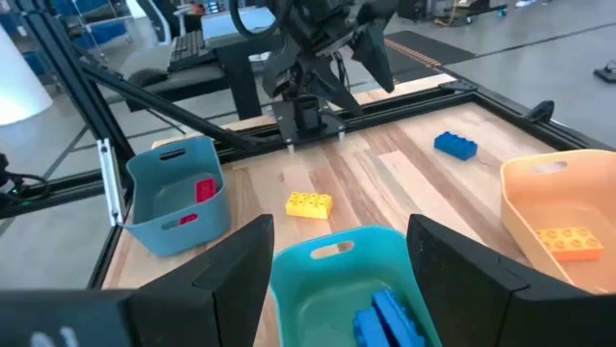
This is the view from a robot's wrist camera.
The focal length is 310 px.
**Question:** Are the camera and point <77, 62> separated by more than 100 centimetres? Return a boolean.
**Answer:** false

**Question:** Estimate the camera's range to point <246, 114>. Use centimeters.
**Answer:** 103

**Question:** Which is nearest the camera out of point <345, 180> and point <554, 17>?
**Answer:** point <345, 180>

**Question:** What's the depth of point <138, 221> in this frame, in centimeters?
**Answer:** 45

